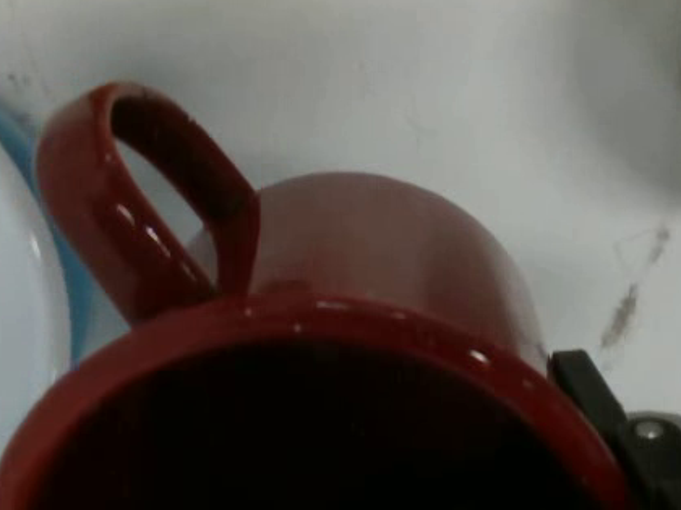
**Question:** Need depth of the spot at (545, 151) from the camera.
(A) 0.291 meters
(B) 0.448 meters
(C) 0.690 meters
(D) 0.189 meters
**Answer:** (A) 0.291 meters

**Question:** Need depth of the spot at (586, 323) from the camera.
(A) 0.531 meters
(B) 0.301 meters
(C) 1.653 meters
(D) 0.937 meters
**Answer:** (B) 0.301 meters

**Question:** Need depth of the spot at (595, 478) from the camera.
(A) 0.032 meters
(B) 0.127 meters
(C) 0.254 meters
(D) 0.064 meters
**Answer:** (B) 0.127 meters

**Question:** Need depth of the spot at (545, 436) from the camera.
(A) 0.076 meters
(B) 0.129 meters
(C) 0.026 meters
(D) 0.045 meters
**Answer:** (B) 0.129 meters

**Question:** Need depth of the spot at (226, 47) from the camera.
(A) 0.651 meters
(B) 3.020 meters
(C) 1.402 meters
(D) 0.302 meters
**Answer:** (D) 0.302 meters

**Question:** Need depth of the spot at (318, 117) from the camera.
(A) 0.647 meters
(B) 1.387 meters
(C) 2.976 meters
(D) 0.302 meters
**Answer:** (D) 0.302 meters

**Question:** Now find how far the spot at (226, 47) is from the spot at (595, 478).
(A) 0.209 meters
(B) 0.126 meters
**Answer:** (A) 0.209 meters

